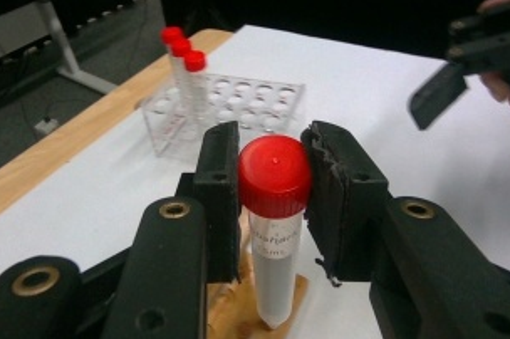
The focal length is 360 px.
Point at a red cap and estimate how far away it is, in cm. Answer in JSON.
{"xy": [275, 172], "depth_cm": 9.1}
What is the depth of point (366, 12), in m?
0.95
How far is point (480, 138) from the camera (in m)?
0.40
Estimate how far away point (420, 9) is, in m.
0.83
